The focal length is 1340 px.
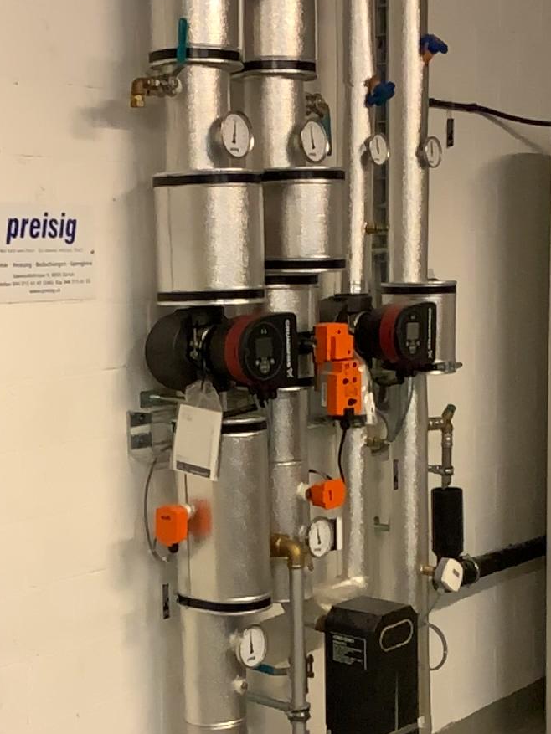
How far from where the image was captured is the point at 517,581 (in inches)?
170

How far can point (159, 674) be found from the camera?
10.3 feet

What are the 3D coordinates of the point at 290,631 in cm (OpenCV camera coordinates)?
(4, 60, 301)

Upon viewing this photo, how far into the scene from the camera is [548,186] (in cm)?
392

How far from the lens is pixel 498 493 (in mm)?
4158

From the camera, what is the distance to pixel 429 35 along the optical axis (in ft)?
12.7

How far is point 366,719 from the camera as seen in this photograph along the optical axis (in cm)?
310

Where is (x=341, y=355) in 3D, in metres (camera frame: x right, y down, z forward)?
(0.15, -0.03, 3.07)

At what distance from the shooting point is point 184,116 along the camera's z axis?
9.39 feet

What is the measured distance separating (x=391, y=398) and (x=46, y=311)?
97 cm

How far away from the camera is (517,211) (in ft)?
13.6

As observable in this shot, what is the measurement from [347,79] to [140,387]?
36.5 inches

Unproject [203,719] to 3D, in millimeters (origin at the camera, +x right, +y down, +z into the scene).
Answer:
(-175, 858, 3218)

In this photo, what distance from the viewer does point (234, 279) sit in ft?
9.98
